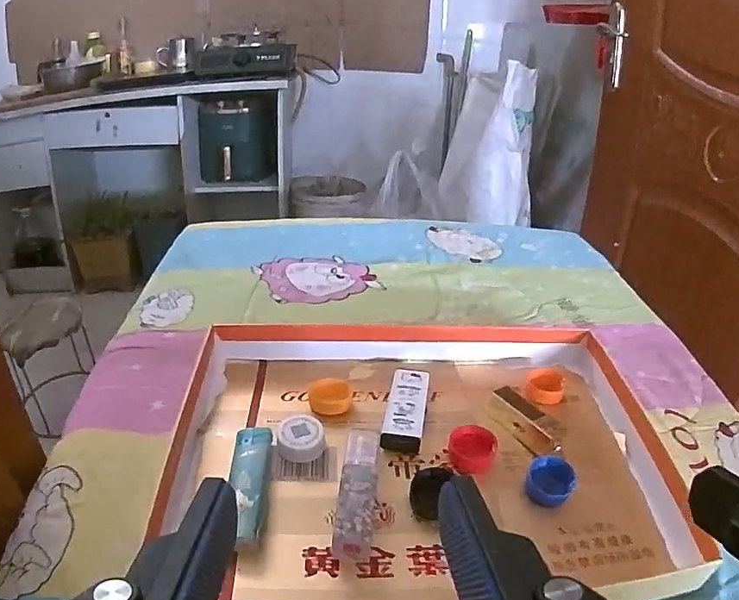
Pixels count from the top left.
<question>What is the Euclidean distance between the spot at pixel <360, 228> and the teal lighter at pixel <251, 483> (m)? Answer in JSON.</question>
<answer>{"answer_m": 0.440}</answer>
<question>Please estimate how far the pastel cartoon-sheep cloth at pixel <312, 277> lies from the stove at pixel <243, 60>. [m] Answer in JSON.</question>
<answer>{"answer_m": 1.221}</answer>
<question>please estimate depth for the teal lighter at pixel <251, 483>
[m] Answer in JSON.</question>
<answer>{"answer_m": 0.275}</answer>
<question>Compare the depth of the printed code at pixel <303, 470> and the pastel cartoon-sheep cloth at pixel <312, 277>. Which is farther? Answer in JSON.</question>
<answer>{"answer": "pastel cartoon-sheep cloth"}</answer>
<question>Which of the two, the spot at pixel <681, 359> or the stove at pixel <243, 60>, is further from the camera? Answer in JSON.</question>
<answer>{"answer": "stove at pixel <243, 60>"}</answer>
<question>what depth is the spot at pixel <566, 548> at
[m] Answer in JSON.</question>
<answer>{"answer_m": 0.259}</answer>
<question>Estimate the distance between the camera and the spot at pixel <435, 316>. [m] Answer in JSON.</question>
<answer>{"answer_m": 0.478}</answer>
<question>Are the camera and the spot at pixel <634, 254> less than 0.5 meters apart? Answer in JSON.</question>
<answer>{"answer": false}</answer>
